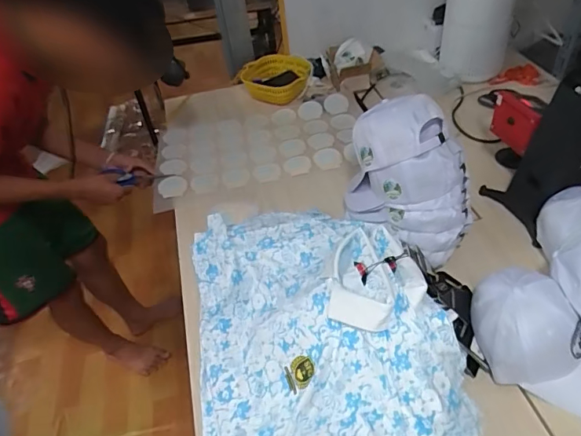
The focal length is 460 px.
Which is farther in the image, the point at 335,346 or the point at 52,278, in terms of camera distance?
the point at 52,278

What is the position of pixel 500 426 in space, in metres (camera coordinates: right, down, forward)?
(0.330, 0.326, 0.707)

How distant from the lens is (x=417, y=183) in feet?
2.650

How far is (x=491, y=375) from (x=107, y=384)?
1.345 metres

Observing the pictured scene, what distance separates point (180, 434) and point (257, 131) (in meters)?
0.970

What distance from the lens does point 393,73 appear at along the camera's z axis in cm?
141.3

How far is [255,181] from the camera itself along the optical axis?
1.137m

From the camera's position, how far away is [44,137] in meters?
1.138

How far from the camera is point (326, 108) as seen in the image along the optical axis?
1.334 metres

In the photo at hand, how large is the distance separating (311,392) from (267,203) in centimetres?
57.4

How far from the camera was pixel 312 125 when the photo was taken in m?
1.345

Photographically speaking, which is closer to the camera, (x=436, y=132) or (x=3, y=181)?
(x=436, y=132)

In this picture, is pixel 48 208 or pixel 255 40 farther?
pixel 255 40

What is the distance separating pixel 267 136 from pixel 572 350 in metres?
0.916

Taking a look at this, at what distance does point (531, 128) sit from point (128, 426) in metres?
1.452

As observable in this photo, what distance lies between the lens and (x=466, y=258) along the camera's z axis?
104.6 centimetres

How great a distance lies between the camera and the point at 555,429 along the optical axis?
68.4 centimetres

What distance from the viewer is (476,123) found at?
124.1cm

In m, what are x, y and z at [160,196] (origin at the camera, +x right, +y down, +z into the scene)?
(-0.313, -0.053, 1.121)

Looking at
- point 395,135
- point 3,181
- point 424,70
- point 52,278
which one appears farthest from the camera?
point 424,70

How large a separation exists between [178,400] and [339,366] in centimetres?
102.7

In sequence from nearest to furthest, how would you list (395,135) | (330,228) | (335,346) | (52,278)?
1. (335,346)
2. (395,135)
3. (330,228)
4. (52,278)

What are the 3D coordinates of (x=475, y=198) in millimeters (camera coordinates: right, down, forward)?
(428, -46, 1040)
